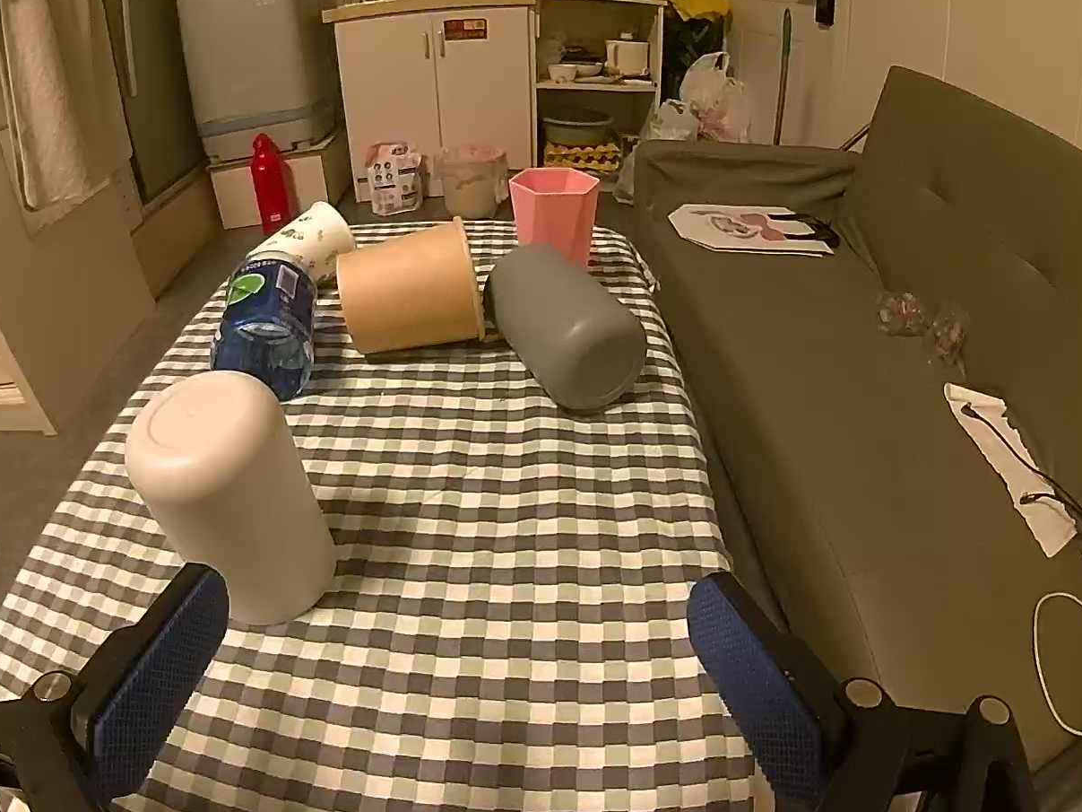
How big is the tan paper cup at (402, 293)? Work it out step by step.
True span ~ 8.8 cm
Edge pixels: (341, 307), (475, 277)
Apparent span = sqrt((475 - 341)**2 + (307 - 277)**2) = 137 px
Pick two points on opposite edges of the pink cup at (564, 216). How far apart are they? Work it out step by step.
True span ~ 6.1 cm
Edge pixels: (512, 208), (593, 221)
Apparent span = sqrt((593 - 512)**2 + (221 - 208)**2) = 82 px
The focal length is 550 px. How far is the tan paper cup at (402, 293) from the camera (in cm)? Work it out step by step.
Depth = focal length * true span / apparent span = 550 * 8.8 / 137 = 35.3 cm
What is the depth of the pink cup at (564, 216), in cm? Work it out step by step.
Depth = focal length * true span / apparent span = 550 * 6.1 / 82 = 40.9 cm
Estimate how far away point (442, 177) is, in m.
1.767
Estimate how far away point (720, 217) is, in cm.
103.1
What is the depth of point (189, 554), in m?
0.200
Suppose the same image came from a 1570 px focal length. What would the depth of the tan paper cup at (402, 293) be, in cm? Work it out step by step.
Depth = focal length * true span / apparent span = 1570 * 8.8 / 137 = 100.8 cm
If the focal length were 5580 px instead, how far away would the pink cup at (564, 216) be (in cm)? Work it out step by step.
Depth = focal length * true span / apparent span = 5580 * 6.1 / 82 = 415.1 cm
